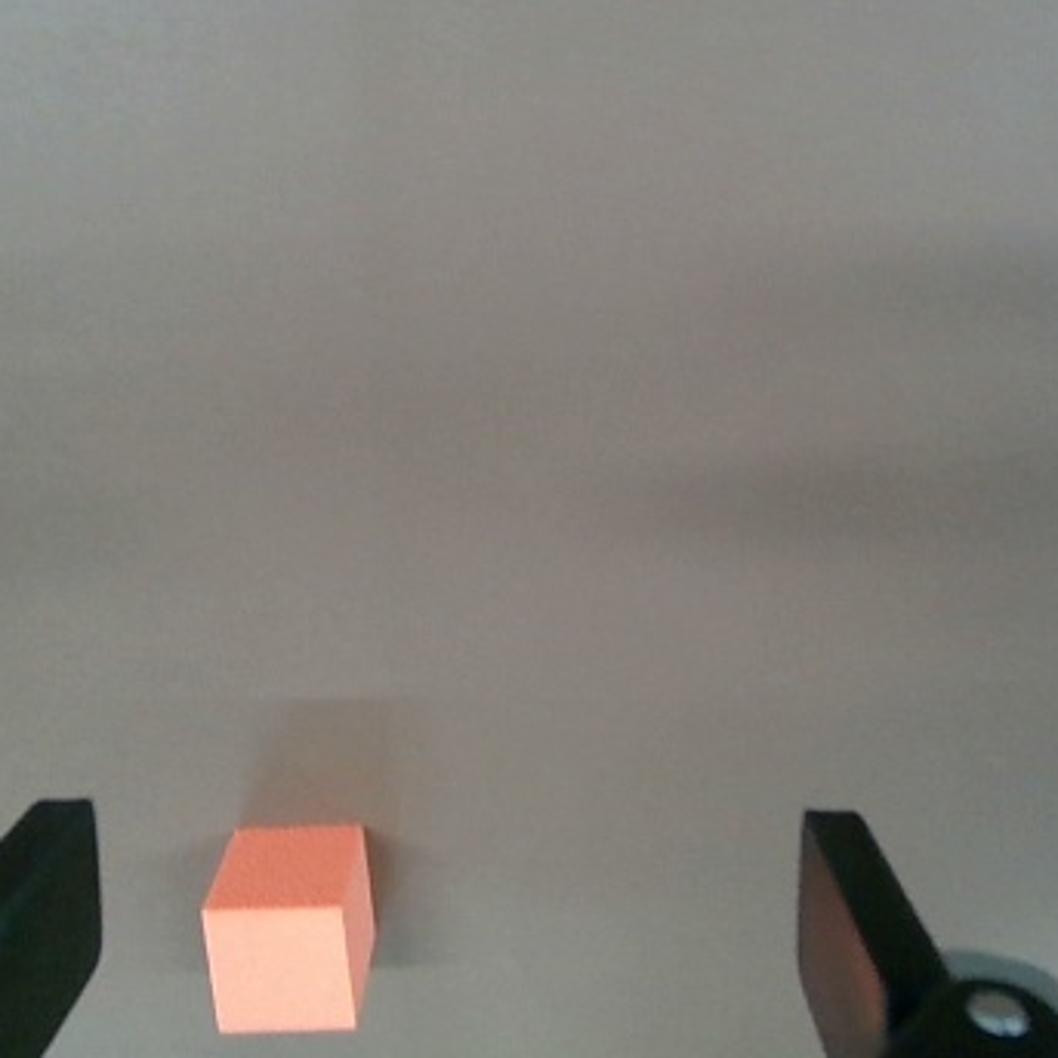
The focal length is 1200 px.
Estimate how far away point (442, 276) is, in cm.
48.5
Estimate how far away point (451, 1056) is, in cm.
59.4
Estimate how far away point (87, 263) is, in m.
0.482
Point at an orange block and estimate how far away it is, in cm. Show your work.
Position in the image: (288, 914)
Opposite edges: (205, 932), (374, 926)
Apparent size = √((374 - 205)² + (932 - 926)²) = 169 px
Physical size ≈ 7.7 cm
Distance = focal length · physical size / apparent size = 1200 · 7.7 / 169 = 54.7 cm
